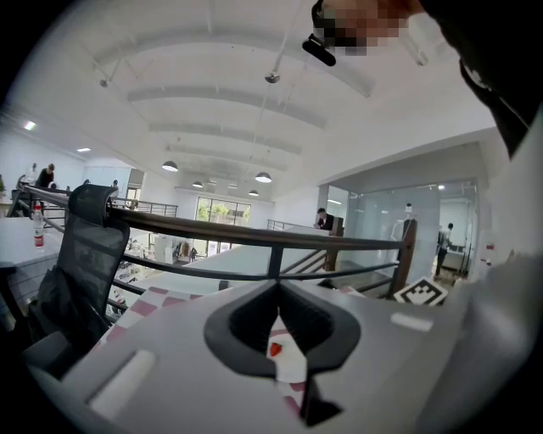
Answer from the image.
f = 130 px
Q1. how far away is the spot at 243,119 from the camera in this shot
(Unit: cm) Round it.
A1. 291

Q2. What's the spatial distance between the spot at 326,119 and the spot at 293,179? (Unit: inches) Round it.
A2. 95

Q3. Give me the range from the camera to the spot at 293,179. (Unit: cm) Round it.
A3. 471

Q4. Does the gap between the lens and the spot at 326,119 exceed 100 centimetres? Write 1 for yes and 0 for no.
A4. 1

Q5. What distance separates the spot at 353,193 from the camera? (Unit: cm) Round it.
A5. 408

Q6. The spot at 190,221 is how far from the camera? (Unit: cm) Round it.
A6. 45

